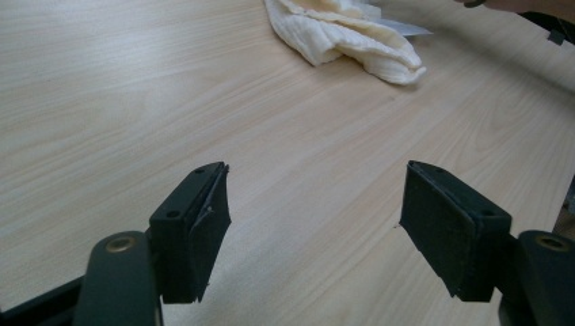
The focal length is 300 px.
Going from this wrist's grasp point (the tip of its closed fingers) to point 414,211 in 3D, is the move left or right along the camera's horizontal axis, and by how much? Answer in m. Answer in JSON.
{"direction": "right", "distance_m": 0.031}

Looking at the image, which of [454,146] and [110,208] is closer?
[110,208]

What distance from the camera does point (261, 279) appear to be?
0.484ft

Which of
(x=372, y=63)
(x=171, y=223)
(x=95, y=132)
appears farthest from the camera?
(x=372, y=63)

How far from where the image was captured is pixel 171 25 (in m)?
0.25

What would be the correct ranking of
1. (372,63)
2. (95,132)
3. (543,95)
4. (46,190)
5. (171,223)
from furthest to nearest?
1. (543,95)
2. (372,63)
3. (95,132)
4. (46,190)
5. (171,223)

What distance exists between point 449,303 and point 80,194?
0.679 ft

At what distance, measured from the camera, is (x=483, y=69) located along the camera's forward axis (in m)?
0.33

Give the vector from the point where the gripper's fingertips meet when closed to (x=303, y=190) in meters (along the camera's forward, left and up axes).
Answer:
(0.069, 0.000, -0.010)

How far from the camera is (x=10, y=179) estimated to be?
0.489 feet

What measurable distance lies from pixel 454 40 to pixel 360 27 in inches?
6.32

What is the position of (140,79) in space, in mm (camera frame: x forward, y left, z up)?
(208, 105, 60)

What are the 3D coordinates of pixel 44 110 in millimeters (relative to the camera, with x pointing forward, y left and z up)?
(177, 148, 32)

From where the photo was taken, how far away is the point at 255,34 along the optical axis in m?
0.27

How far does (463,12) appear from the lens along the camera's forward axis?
0.42 meters

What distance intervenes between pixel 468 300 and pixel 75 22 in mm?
301

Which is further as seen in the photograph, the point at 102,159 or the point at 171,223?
the point at 102,159

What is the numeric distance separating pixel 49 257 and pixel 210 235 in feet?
0.34

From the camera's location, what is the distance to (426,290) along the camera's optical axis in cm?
16.3

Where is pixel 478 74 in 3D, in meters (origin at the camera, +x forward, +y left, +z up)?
(0.320, -0.209, 0.098)

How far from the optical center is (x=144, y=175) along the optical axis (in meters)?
0.17

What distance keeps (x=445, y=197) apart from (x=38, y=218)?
17.6 cm

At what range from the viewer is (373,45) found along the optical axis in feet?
0.86

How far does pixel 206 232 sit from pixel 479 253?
0.07 meters

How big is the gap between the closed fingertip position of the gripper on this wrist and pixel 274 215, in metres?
0.06

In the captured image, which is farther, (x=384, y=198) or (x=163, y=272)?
(x=384, y=198)

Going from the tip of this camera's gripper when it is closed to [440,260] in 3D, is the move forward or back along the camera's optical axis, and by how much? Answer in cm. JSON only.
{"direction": "back", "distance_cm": 3.3}
